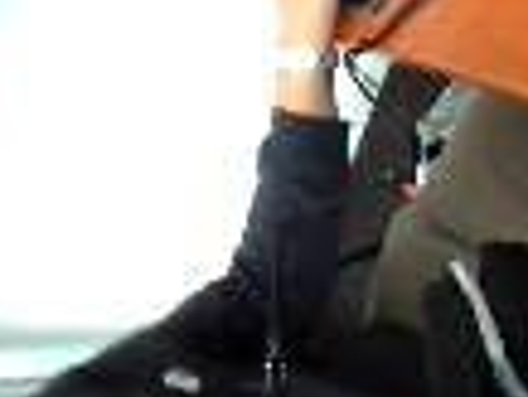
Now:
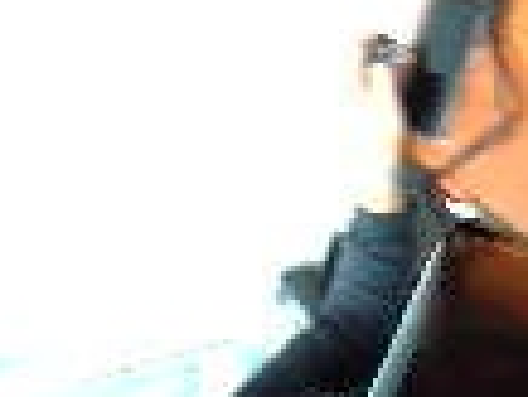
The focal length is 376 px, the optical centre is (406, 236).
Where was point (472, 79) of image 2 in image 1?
out of view
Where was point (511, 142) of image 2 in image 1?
out of view
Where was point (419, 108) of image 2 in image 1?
out of view
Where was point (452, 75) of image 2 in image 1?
out of view
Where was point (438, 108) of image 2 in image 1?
out of view
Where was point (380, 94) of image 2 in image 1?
out of view
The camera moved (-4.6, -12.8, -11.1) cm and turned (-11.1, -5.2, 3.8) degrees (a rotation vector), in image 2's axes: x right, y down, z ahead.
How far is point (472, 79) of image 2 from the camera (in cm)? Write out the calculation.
In image 1: out of view, so can't triangulate
Estimated depth ≈ 30.5 cm
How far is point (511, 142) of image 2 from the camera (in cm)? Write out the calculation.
In image 1: out of view, so can't triangulate
Estimated depth ≈ 29.4 cm
